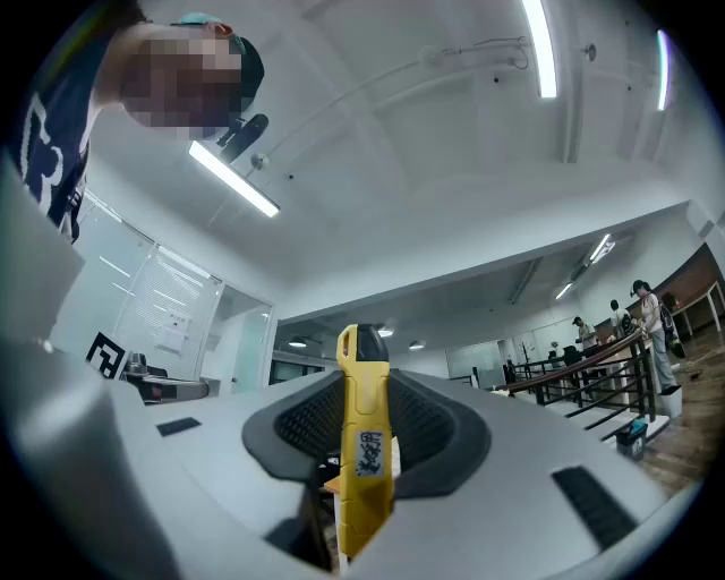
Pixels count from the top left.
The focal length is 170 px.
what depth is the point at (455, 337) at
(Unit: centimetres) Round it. Roughly 638 cm.
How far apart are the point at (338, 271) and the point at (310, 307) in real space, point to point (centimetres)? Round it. Roughly 71 cm.
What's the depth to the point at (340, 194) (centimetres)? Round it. Roughly 255 cm.
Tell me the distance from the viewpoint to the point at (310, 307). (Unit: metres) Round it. Roughly 2.60 m.
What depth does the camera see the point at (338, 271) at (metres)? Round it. Roughly 2.66 m.
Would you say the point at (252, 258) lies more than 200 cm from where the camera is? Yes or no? Yes.
